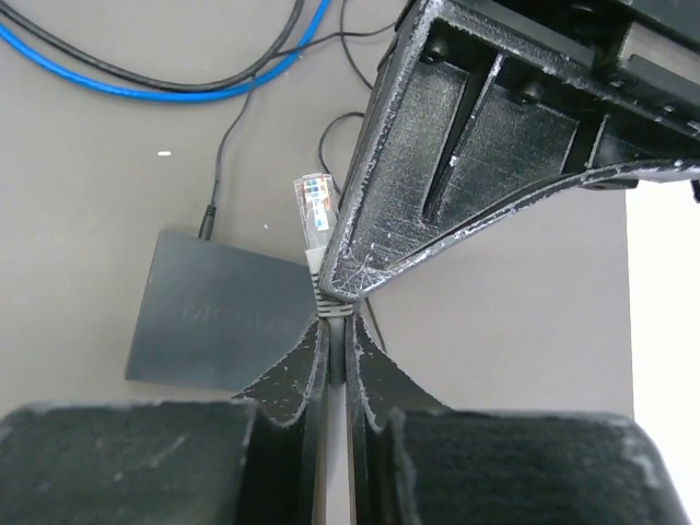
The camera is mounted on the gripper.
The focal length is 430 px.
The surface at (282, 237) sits 0.347 m from the camera.
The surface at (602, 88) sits 0.114 m from the camera.
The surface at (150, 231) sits 0.301 m from the camera.
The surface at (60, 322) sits 0.273 m from the camera.
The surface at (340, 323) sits 0.131 m from the camera.
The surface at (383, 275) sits 0.127 m from the camera.
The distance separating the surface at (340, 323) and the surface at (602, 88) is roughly 0.098 m.
